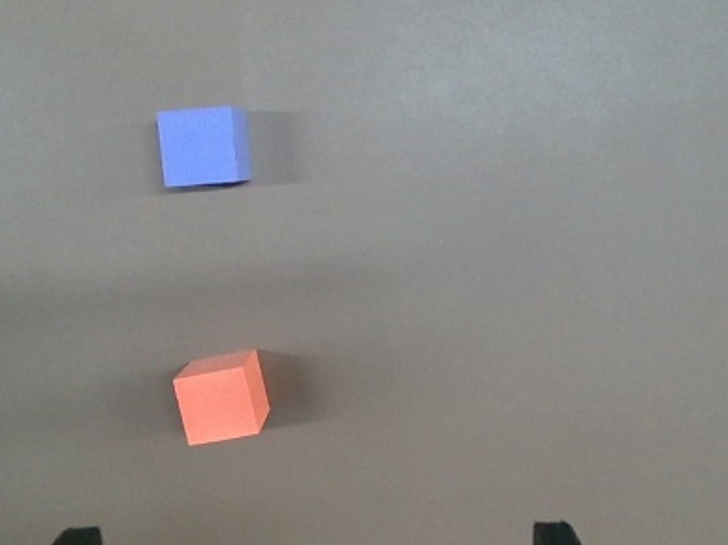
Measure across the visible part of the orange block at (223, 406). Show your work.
True span: about 7.0 cm
Edge pixels: (214, 358), (229, 438)
Span in pixels = sqrt((229 - 214)^2 + (438 - 358)^2) = 81 px
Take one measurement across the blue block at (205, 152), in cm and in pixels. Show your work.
True span: about 6.0 cm
Edge pixels: (201, 107), (208, 184)
Span in pixels = sqrt((208 - 201)^2 + (184 - 107)^2) = 77 px
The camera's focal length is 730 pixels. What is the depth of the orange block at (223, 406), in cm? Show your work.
Distance = focal length * true span / span in pixels = 730 * 7.0 / 81 = 63.1 cm
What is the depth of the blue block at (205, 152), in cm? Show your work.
Distance = focal length * true span / span in pixels = 730 * 6.0 / 77 = 56.9 cm
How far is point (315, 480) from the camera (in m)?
0.692
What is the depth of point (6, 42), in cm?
63.4
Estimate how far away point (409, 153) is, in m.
0.639
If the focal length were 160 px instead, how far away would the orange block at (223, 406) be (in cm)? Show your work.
Distance = focal length * true span / span in pixels = 160 * 7.0 / 81 = 13.8 cm
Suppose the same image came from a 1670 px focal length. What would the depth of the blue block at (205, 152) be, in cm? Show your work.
Distance = focal length * true span / span in pixels = 1670 * 6.0 / 77 = 130.1 cm
